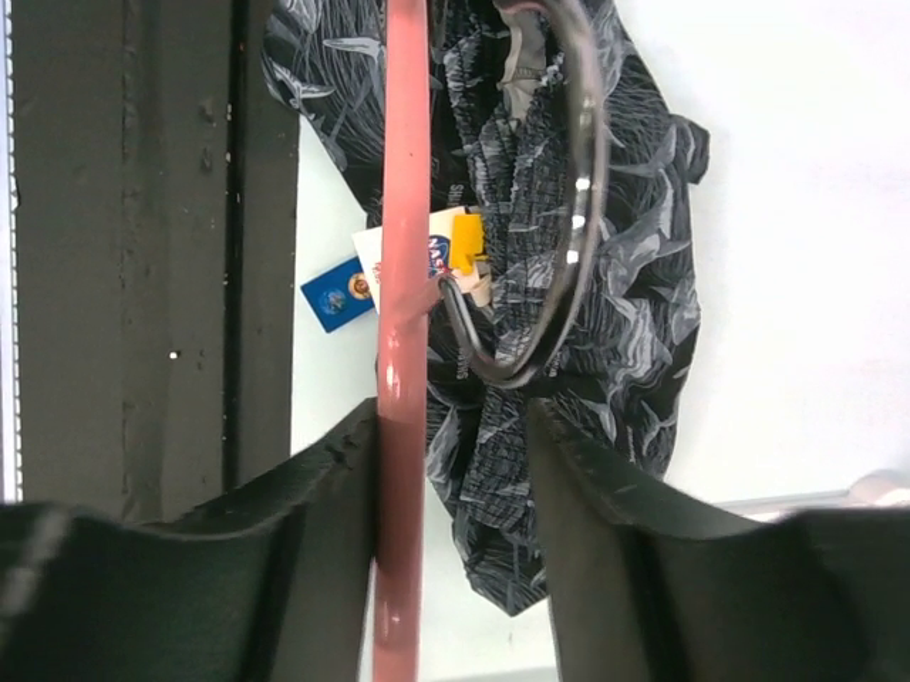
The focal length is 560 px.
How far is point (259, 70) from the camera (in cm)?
34.9
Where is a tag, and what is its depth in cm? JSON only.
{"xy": [339, 297], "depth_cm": 35.1}
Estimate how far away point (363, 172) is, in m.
0.34
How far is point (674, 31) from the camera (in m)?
0.39
